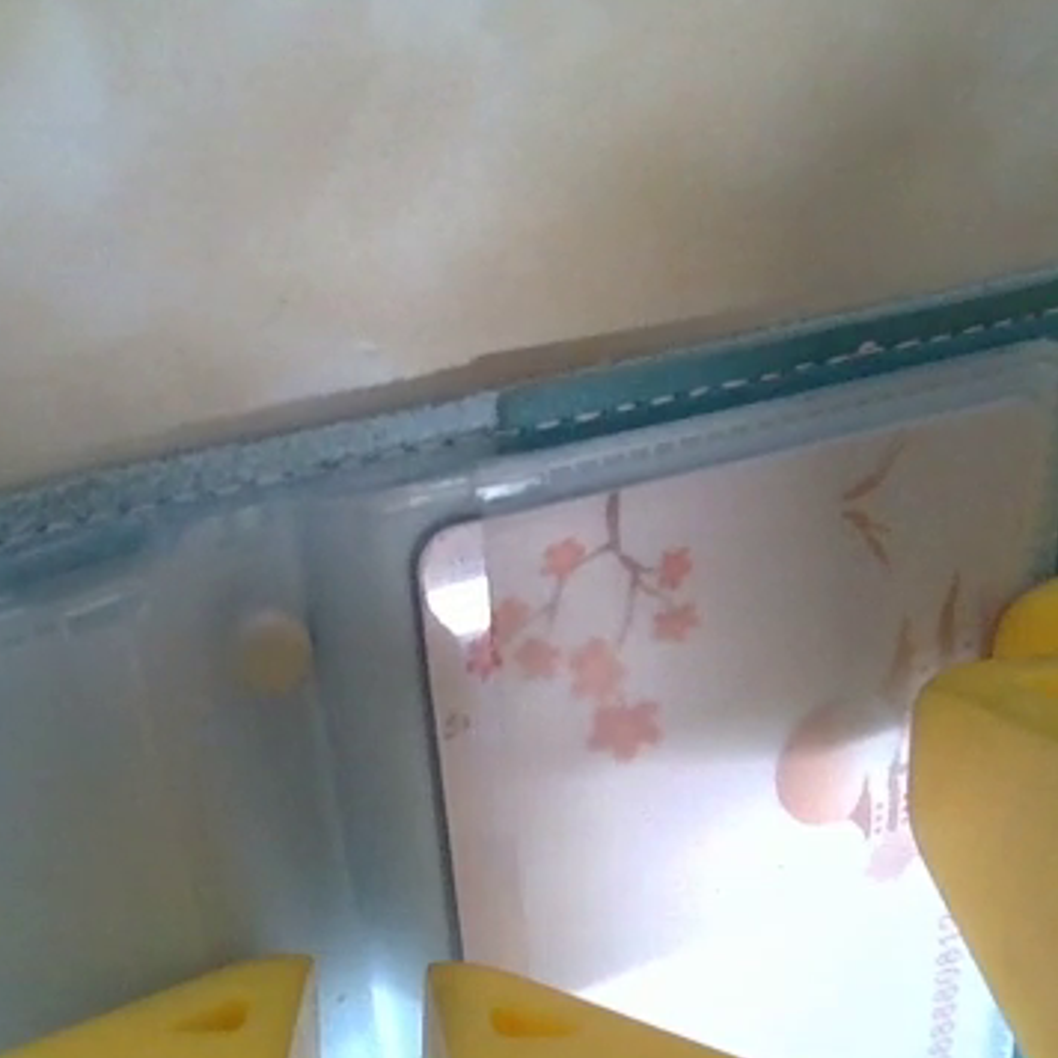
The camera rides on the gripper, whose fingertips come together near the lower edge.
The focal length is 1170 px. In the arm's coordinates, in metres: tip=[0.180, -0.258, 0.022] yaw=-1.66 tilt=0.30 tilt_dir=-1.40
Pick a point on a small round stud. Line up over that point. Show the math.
Small round stud: pixel (277, 649)
Spot straight below the gripper: (361, 994)
Error right in the picture ≈ -0.007 m
Error up in the picture ≈ 0.031 m
Picture right, in the arm's axes = (cos(yaw), sin(yaw)) = (cos(-1.66), sin(-1.66)) = (-0.089, -0.996)
Picture up, in the arm's axes = (-sin(yaw), cos(yaw)) = (0.996, -0.089)
Move = error right × picture right + error up × picture up = -0.007 × (-0.089, -0.996) + 0.031 × (0.996, -0.089) = (0.031, 0.004) m
Goal = tip + move = (0.180, -0.258) + (0.031, 0.004) = (0.211, -0.254) m
Distance to move = √(0.031² + 0.004²) = 0.031 m
Lined up before the move (within 0.02 m)? 0.031 ≥ 0.02, so no
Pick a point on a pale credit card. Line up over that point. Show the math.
Pale credit card: pixel (708, 670)
Spot straight below the gripper: (361, 994)
Error right in the picture ≈ 0.027 m
Error up in the picture ≈ 0.026 m
Picture right, in the arm's axes = (cos(yaw), sin(yaw)) = (cos(-1.66), sin(-1.66)) = (-0.089, -0.996)
Picture up, in the arm's axes = (-sin(yaw), cos(yaw)) = (0.996, -0.089)
Move = error right × picture right + error up × picture up = 0.027 × (-0.089, -0.996) + 0.026 × (0.996, -0.089) = (0.023, -0.029) m
Goal = tip + move = (0.180, -0.258) + (0.023, -0.029) = (0.203, -0.287) m
Distance to move = √(0.023² + (-0.029)²) = 0.037 m
Lined up before the move (within 0.02 m)? 0.037 ≥ 0.02, so no
